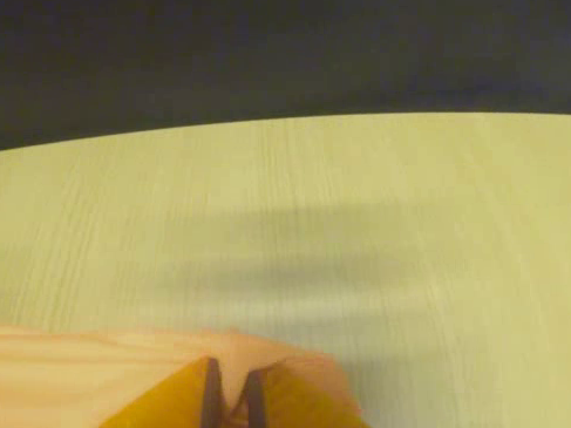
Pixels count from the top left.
how far the surface at (470, 238) from the surface at (416, 426)
Answer: 4.8 in.
How far from the camera would you say the surface at (29, 54) is?
Answer: 7.9 in.
I need to know which of the surface at (416, 426) and the surface at (461, 184) is farther from the camera.
Answer: The surface at (461, 184).
Tell me how far into the scene the surface at (470, 238) sits, measured from the camera.
Answer: 8.0 in.
